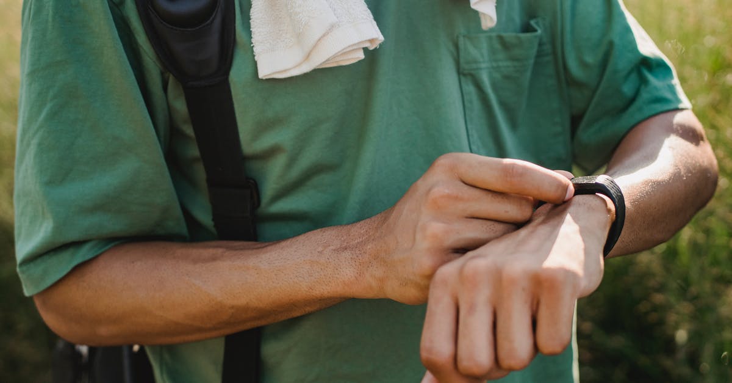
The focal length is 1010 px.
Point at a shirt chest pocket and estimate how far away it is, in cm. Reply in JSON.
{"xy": [513, 97], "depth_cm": 88.8}
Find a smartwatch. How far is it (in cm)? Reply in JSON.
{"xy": [610, 193], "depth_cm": 72.2}
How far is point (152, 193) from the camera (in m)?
0.78
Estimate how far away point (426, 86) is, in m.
0.84
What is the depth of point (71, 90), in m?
0.75
